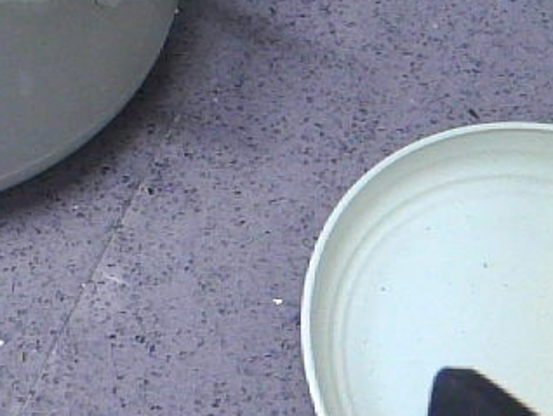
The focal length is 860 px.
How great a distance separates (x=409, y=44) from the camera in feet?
1.42

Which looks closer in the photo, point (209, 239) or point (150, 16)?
point (150, 16)

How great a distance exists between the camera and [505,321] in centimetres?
35.6

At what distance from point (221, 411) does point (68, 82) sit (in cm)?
13.5

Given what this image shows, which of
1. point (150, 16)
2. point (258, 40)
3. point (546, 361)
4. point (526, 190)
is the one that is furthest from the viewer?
point (258, 40)

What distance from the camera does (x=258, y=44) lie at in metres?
0.42

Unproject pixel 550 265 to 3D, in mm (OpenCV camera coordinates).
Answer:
(111, 24, 371)

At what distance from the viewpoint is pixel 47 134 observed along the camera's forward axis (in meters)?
0.31

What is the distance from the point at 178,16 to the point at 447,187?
15.3 cm

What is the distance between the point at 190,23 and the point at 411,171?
13.3 centimetres

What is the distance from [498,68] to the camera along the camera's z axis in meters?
0.43

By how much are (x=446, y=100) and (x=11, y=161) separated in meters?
0.21

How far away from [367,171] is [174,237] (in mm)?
83

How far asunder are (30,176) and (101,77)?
0.05 m

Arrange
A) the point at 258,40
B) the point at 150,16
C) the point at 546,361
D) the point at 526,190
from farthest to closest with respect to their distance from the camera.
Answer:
the point at 258,40 → the point at 526,190 → the point at 546,361 → the point at 150,16

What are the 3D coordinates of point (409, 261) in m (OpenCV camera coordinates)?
(0.053, 0.022, 0.359)

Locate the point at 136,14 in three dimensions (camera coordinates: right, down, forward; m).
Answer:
(-0.051, -0.071, 0.313)

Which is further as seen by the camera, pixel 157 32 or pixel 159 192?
pixel 159 192

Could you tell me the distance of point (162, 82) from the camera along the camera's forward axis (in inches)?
15.65

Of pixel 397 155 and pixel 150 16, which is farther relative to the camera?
pixel 397 155

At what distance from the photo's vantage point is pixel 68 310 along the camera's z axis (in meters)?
0.34

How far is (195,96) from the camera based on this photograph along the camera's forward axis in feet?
1.30

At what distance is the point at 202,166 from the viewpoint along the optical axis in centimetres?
37.9
